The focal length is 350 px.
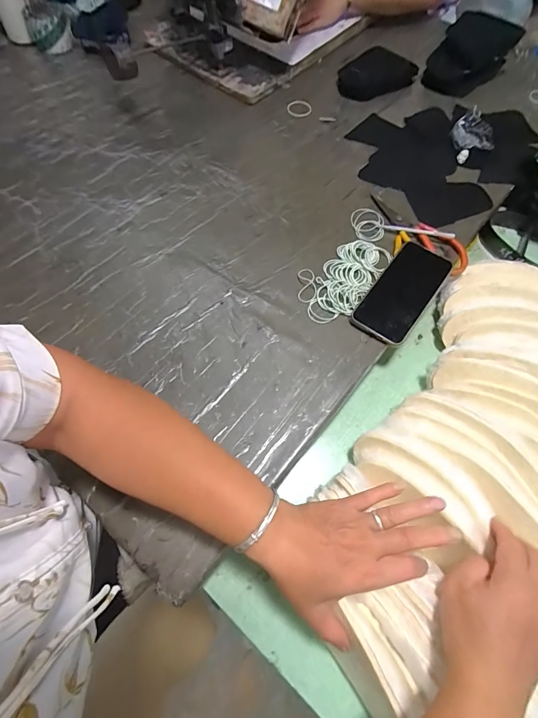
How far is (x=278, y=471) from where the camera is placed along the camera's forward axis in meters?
0.38

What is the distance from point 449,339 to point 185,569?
43.0 centimetres

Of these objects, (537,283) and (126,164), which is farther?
(126,164)

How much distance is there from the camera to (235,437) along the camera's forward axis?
1.321ft

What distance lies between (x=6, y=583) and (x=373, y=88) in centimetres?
94.2

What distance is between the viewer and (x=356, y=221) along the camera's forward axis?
0.56 meters

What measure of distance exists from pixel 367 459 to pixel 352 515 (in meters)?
0.09

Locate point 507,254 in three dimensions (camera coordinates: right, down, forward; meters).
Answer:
(0.386, -0.169, 0.565)

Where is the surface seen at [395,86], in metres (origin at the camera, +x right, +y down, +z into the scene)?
(0.264, -0.568, 0.726)

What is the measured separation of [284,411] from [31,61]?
3.379 ft

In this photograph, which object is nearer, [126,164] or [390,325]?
[390,325]

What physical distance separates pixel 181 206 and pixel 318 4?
2.047ft

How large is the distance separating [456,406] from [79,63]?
1.02m

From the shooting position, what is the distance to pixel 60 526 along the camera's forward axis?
257 millimetres

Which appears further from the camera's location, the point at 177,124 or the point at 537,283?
the point at 177,124

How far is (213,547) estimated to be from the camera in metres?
0.35

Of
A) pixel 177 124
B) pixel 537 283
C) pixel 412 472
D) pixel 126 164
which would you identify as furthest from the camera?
pixel 177 124

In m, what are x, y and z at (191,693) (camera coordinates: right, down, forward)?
(-0.176, 0.754, 0.787)

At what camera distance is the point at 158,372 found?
441 mm

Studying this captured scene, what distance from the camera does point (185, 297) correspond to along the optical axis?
1.621 ft

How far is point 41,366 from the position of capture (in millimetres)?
253

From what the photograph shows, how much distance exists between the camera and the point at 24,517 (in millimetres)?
242

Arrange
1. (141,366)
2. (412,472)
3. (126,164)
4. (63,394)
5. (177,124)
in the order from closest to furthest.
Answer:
(63,394), (412,472), (141,366), (126,164), (177,124)
